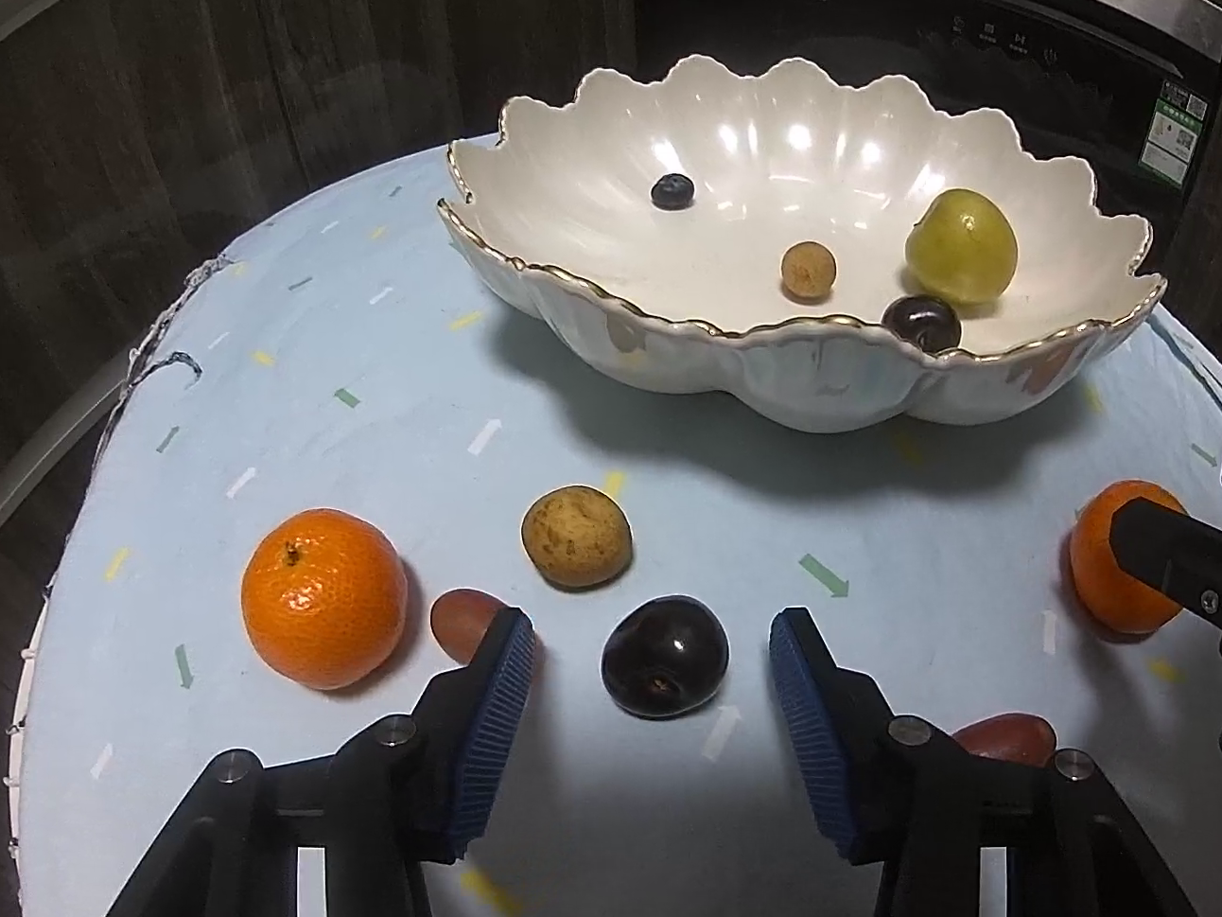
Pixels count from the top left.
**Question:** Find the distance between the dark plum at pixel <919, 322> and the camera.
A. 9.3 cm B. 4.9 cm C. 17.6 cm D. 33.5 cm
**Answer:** C. 17.6 cm

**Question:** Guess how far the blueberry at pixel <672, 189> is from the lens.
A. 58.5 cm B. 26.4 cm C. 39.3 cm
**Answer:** B. 26.4 cm

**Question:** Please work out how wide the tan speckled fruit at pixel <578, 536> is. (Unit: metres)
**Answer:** 0.026 m

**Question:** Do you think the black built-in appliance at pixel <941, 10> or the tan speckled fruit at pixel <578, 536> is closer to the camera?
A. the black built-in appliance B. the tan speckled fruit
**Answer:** B. the tan speckled fruit

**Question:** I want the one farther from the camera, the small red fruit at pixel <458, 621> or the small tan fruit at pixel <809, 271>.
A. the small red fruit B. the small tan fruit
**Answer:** B. the small tan fruit

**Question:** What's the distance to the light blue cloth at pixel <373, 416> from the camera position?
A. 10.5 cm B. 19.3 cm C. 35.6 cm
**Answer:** B. 19.3 cm

